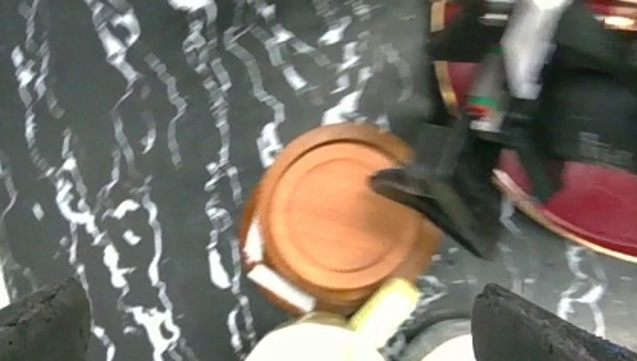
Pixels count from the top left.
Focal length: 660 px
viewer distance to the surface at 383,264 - 0.40 meters
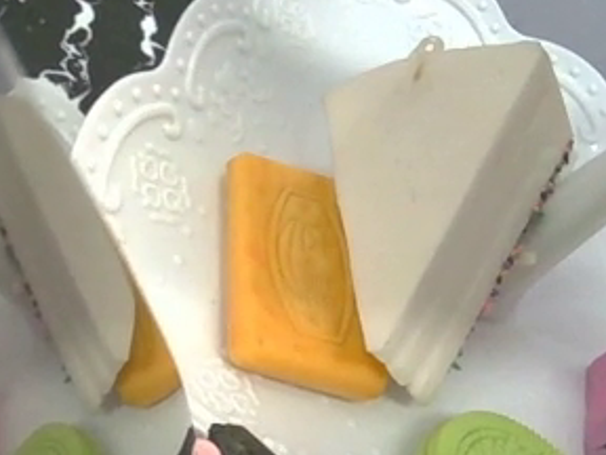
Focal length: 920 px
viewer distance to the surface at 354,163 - 0.21 meters
